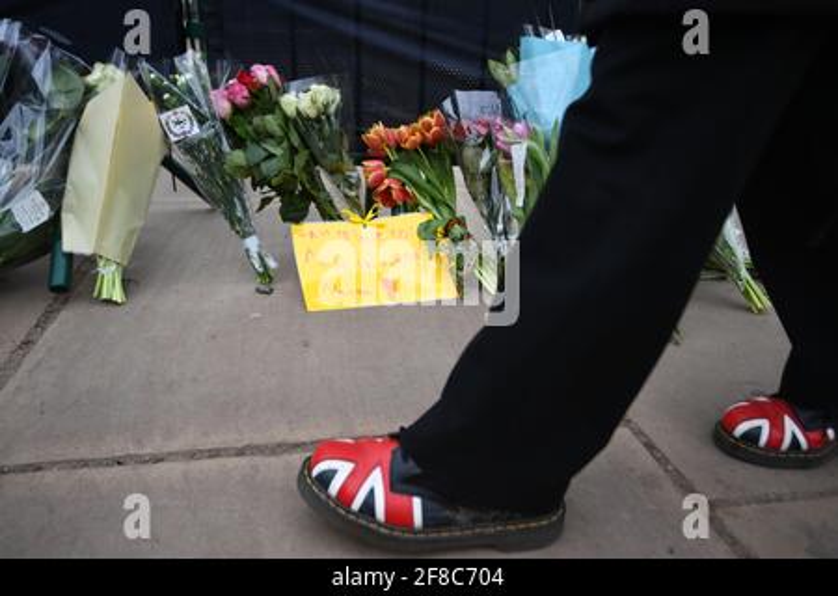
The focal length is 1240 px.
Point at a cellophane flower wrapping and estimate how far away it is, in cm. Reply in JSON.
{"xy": [112, 176], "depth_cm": 206.6}
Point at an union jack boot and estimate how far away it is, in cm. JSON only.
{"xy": [405, 505], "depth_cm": 138.1}
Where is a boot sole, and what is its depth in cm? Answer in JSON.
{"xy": [431, 539], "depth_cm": 138.8}
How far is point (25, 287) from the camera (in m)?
2.158
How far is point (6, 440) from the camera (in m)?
1.607
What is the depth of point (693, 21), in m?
1.149
